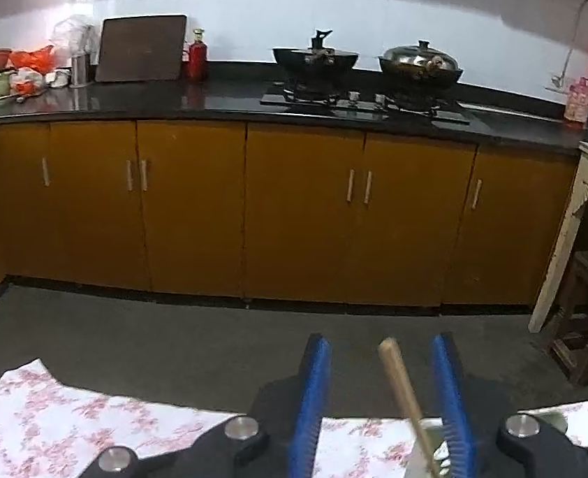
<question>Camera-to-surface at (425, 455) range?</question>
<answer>0.25 m</answer>
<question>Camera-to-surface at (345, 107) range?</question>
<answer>1.41 m</answer>
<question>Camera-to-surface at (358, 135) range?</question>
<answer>1.34 m</answer>
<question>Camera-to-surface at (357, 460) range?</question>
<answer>0.41 m</answer>
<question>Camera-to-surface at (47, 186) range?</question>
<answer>1.46 m</answer>
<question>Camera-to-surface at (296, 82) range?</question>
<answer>1.53 m</answer>
